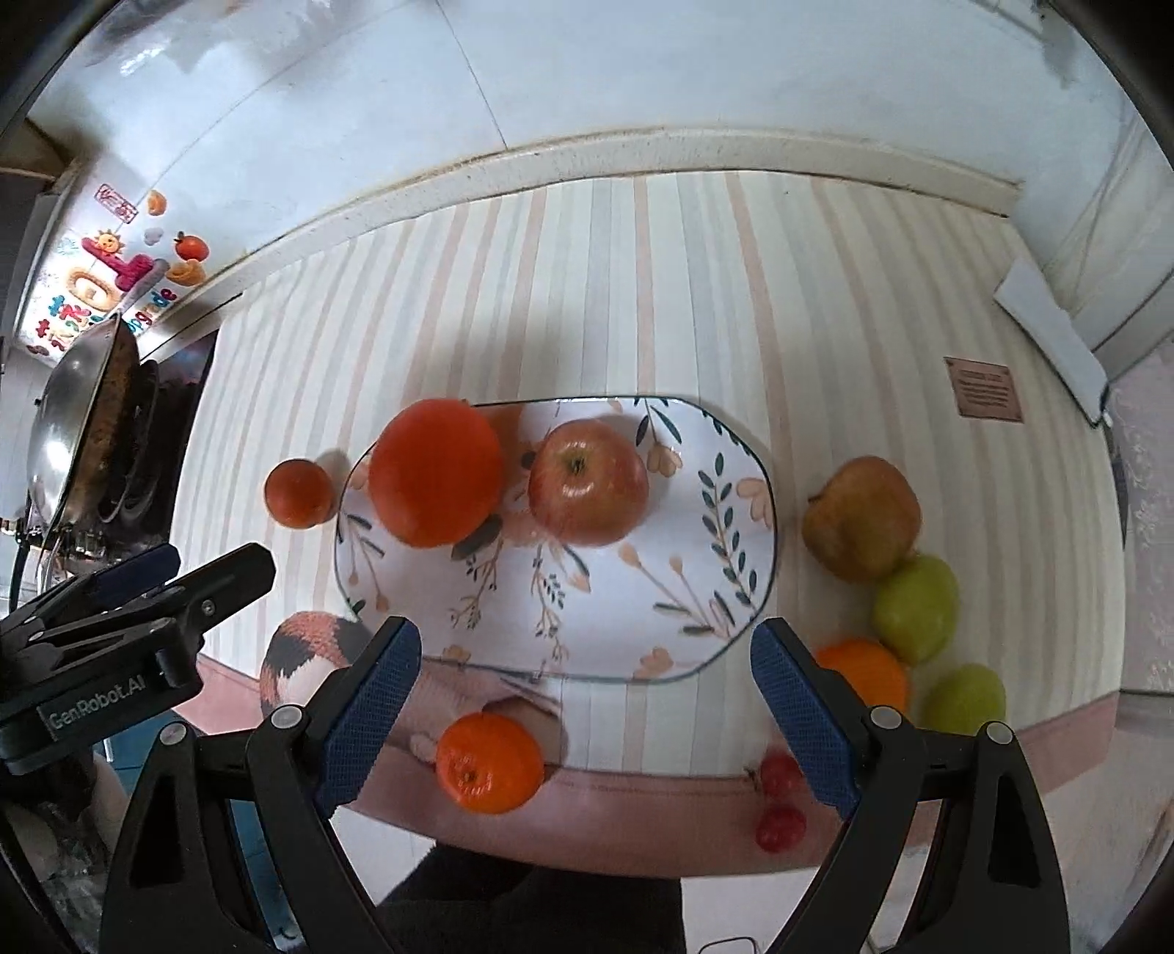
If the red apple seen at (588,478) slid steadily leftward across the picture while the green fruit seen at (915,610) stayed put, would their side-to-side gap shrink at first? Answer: no
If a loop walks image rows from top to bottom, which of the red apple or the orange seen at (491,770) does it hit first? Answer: the red apple
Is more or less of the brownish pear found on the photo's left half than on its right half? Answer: less
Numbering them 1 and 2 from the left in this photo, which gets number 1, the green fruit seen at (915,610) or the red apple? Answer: the red apple
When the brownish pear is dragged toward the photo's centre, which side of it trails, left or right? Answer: right
